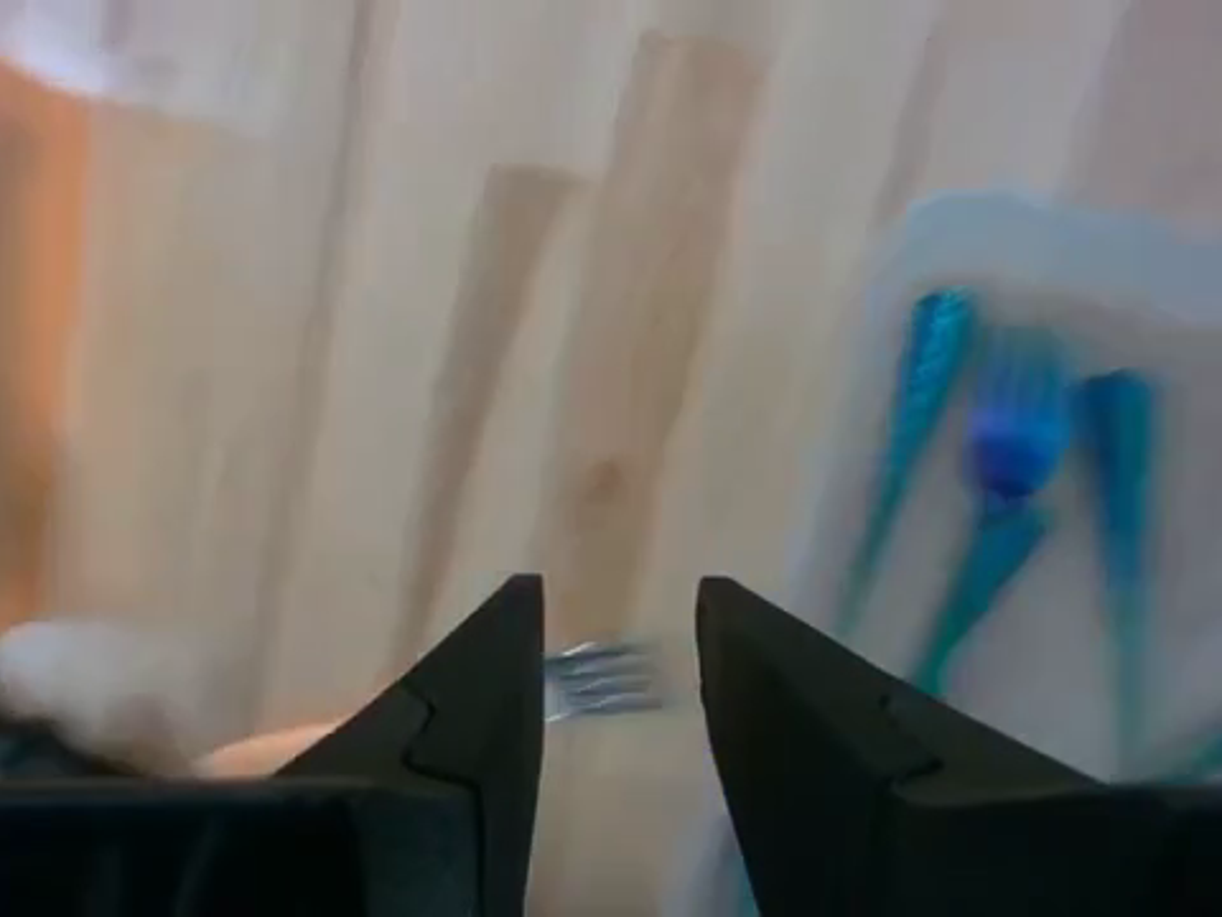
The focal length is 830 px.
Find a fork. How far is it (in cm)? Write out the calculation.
Pixel: (1024, 380)
Endpoints: (974, 627), (1040, 329)
Size in the image = sqrt((1040 - 974)^2 + (627 - 329)^2) = 305 px
Real size: about 9.2 cm
Distance from the camera = focal length * real size / size in the image = 830 * 9.2 / 305 = 25.0 cm
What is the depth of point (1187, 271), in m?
0.23
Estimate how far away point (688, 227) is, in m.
0.27
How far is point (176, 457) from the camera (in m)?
0.34
